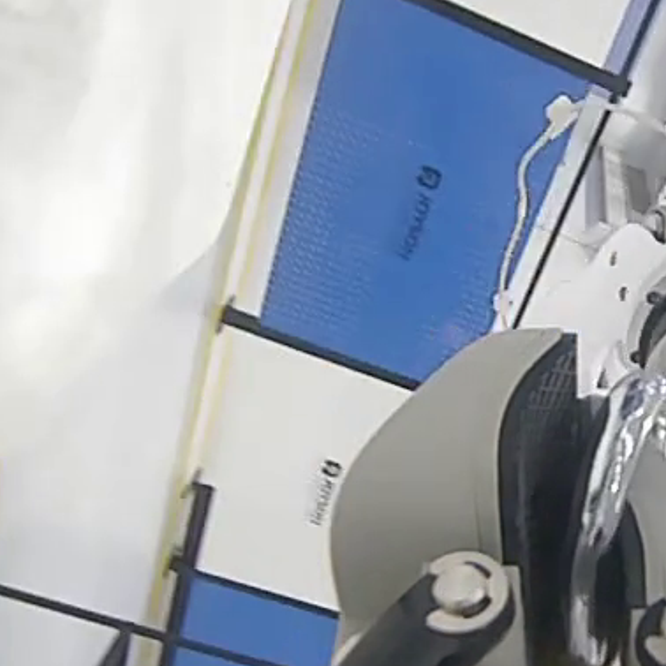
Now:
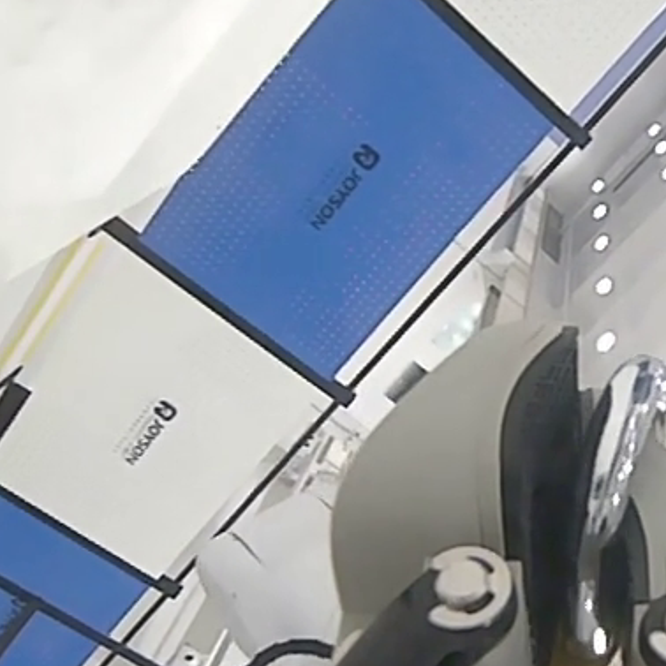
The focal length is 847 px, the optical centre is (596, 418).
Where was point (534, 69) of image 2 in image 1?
[553, 35]
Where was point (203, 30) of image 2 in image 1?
[129, 91]
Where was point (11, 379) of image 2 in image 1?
[196, 481]
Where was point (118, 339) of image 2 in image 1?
[272, 417]
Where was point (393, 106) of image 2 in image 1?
[439, 121]
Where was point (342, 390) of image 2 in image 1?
hidden
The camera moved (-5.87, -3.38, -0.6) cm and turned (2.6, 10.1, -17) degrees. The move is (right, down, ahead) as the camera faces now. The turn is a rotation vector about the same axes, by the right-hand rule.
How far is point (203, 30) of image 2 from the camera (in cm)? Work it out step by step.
Match in image 1: (129, 91)
Lens distortion: too large to triangulate
Estimated depth ≈ 35.4 cm
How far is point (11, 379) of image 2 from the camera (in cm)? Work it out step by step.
Match in image 1: (196, 481)
Lens distortion: too large to triangulate
Estimated depth ≈ 417.9 cm
